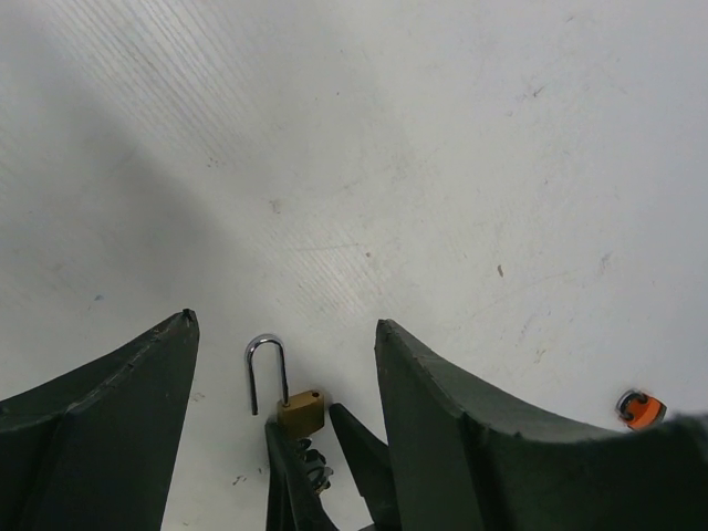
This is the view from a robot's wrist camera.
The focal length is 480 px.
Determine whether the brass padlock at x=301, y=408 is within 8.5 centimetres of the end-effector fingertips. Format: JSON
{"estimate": false}
